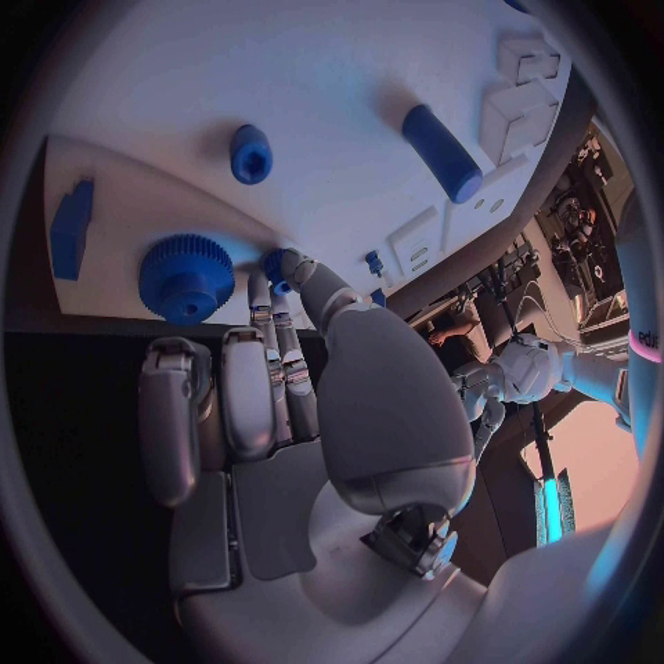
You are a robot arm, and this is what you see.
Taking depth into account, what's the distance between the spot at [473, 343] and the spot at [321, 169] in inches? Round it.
78 inches.
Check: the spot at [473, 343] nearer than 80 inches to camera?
Yes.
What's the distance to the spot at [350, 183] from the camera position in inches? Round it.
4 inches.
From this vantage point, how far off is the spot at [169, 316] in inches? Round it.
4 inches.
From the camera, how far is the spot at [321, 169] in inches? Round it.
3 inches.
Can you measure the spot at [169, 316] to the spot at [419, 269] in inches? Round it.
12 inches.
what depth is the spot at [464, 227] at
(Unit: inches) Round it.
8 inches.
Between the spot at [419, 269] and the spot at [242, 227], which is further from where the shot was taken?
The spot at [419, 269].
